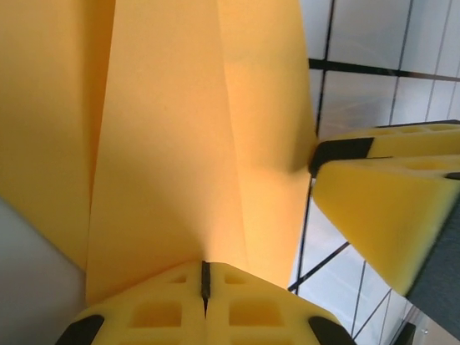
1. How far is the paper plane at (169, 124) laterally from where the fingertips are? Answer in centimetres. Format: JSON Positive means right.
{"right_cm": -0.9}
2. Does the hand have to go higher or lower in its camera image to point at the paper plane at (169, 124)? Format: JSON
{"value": "up"}
